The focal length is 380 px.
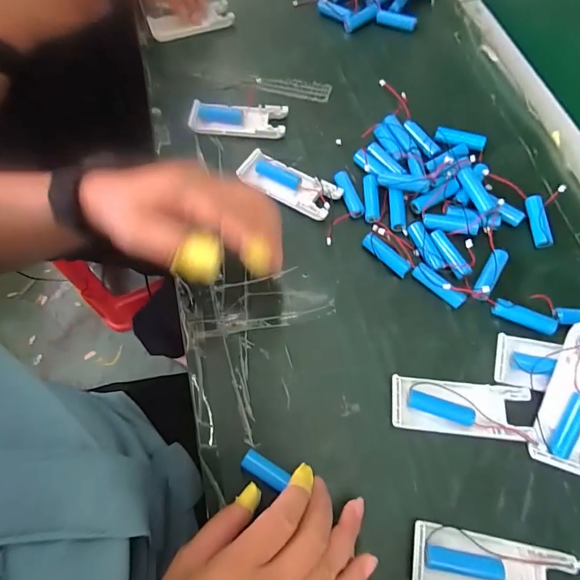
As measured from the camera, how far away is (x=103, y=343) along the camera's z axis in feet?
3.499

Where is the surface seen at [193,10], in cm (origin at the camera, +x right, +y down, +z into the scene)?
(-11.9, -34.5, 47.3)

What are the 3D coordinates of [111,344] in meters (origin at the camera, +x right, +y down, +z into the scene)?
(-0.498, 0.153, 1.068)

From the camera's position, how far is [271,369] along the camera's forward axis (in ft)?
1.078

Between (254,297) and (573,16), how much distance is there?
0.944 meters

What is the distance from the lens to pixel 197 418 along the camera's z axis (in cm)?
30.4

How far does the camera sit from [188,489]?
0.374 m

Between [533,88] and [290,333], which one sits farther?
[533,88]

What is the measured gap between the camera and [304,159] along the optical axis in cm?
40.6

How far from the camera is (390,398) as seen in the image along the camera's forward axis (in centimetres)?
30.6

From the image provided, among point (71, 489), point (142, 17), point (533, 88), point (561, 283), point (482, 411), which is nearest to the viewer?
point (71, 489)

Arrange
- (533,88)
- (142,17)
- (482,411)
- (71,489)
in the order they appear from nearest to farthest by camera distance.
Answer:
(71,489) < (482,411) < (533,88) < (142,17)

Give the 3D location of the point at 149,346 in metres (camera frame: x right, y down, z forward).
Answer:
(-0.380, 0.152, 1.038)

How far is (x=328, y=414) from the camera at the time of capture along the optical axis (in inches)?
12.19

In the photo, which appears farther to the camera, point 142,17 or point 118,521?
point 142,17

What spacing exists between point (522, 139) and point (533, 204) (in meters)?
0.090

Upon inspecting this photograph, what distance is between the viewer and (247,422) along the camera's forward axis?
306 millimetres

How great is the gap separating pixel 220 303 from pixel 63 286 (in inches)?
39.41

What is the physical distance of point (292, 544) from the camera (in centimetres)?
22.6

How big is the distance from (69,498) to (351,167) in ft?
1.202

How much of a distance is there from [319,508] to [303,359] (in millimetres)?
117

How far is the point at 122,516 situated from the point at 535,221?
415mm
